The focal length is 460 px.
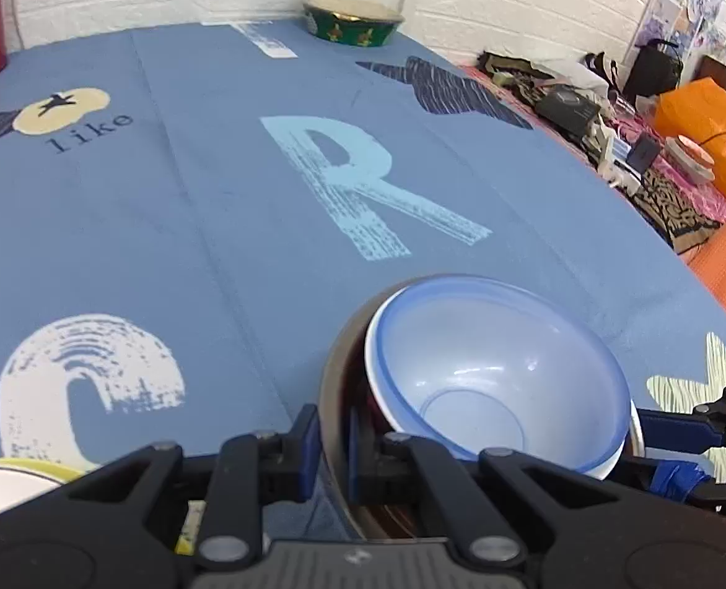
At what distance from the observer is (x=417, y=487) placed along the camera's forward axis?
8.9 centimetres

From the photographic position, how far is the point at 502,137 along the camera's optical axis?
483mm

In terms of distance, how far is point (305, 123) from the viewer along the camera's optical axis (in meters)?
0.406

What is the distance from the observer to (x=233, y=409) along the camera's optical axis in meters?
0.206

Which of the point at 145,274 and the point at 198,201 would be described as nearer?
the point at 145,274

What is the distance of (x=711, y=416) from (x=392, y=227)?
23.7 cm

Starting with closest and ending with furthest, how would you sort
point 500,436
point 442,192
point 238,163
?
point 500,436, point 238,163, point 442,192

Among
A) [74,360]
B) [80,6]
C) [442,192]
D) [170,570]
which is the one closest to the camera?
[170,570]

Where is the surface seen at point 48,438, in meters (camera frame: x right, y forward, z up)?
(-0.146, 0.170, -0.066)

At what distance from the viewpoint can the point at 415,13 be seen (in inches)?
30.13

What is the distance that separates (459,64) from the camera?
911 mm

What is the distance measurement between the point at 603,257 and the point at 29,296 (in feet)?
1.416

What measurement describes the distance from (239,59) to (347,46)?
187 millimetres

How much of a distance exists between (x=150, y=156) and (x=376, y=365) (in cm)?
28.3

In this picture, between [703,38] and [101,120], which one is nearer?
[101,120]

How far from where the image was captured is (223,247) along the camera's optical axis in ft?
0.905

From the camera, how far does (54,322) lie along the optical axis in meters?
0.211

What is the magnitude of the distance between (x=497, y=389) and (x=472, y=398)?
12mm

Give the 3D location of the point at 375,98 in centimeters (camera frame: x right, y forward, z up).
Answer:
(1.4, 47.8, 21.6)

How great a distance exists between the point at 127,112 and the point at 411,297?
350mm

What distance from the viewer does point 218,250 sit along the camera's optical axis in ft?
0.896

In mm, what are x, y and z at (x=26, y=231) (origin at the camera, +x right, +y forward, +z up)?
(-225, 248, 44)

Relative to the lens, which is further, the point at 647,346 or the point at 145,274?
the point at 647,346
